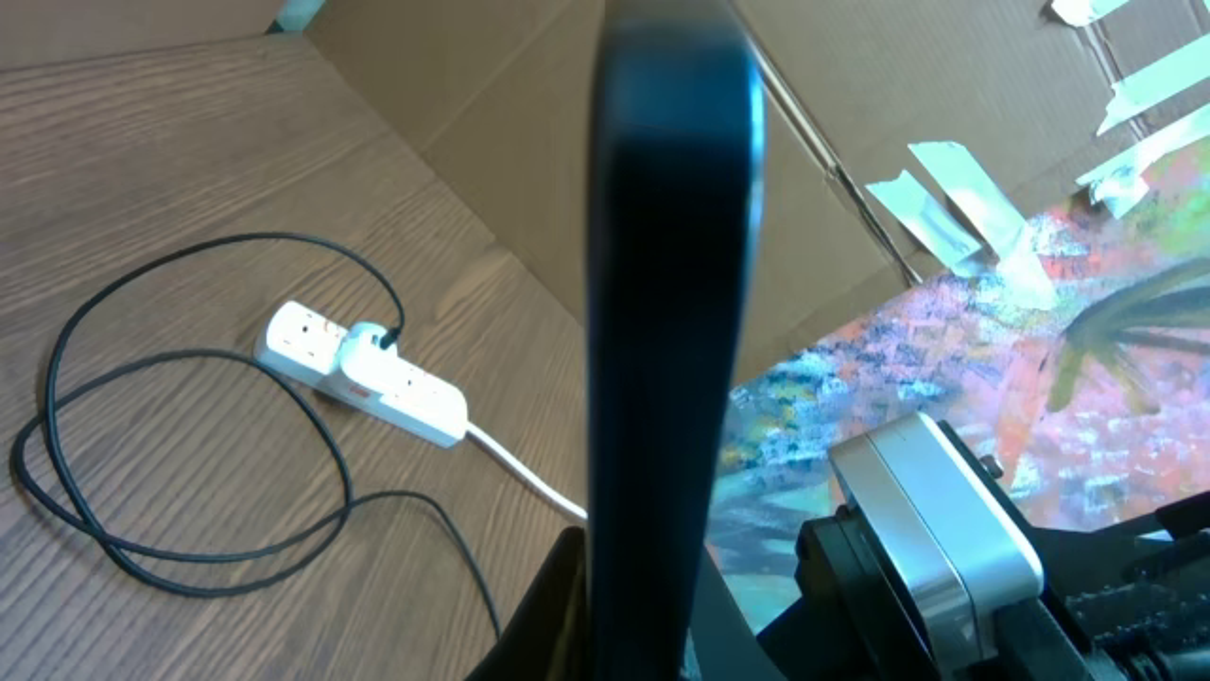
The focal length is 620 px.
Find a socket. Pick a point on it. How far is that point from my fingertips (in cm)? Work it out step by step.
Where the fingertips would meet: at (600, 559), depth: about 9.5 cm
Socket: at (309, 349), depth: about 51.9 cm
Forward = object depth - fingertip depth = 51.9 - 9.5 = 42.4 cm
Right of the fingertips: about -25.1 cm
Down from the fingertips: about -2.8 cm
Total distance = sqrt(forward^2 + right^2 + down^2) = sqrt(42.4^2 + (-25.1)^2 + (-2.8)^2) = 49.4 cm
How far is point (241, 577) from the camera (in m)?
0.412
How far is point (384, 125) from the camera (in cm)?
85.0
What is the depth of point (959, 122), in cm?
77.9
